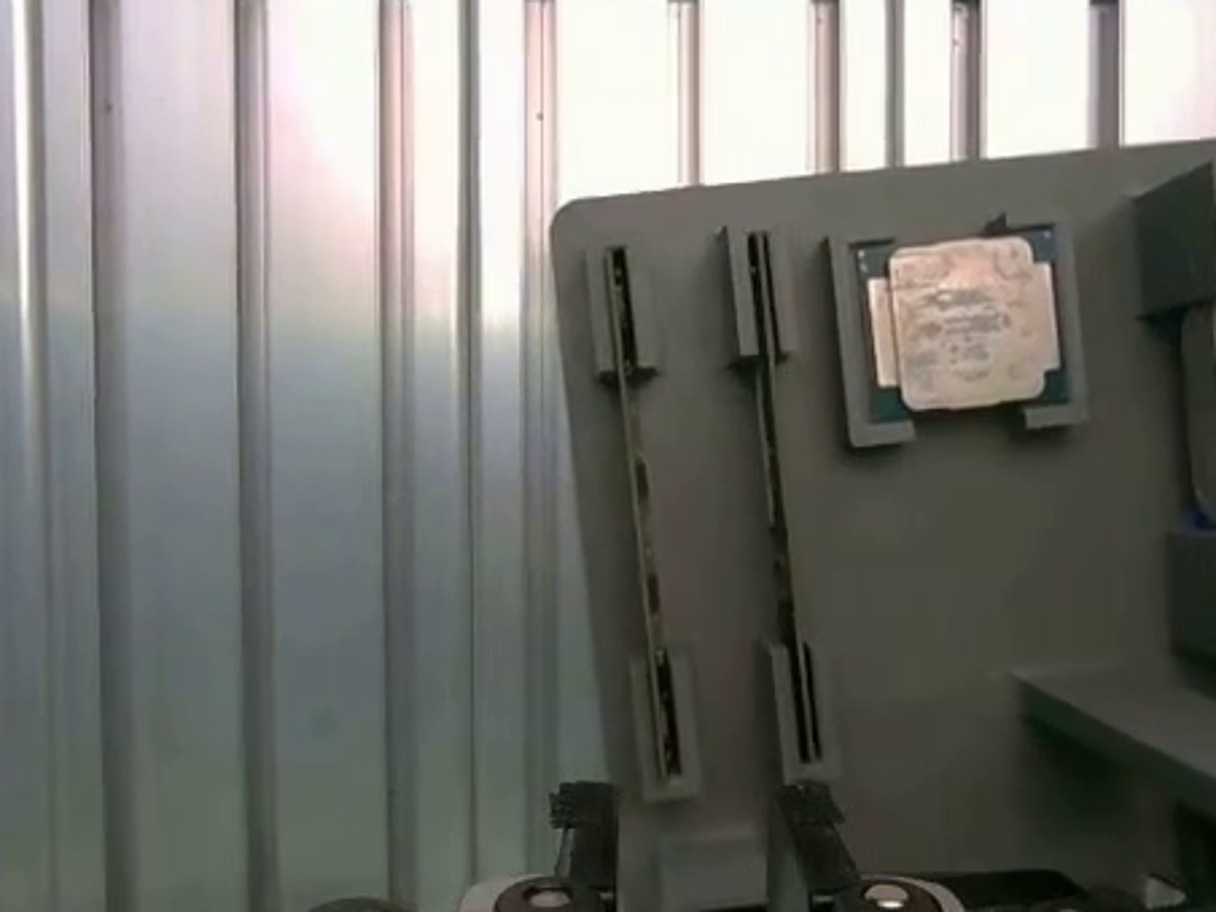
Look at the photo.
- Before I do anything, I need to know how wide the square silver processor chip is. Measure in m. Format: JSON
- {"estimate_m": 0.043}
- Work out how far the square silver processor chip is from the camera's viewpoint. Measure in m. Format: JSON
- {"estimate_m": 0.277}
- What's the camera's distance to the grey parts tray? Measure in m. Format: JSON
- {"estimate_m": 0.291}
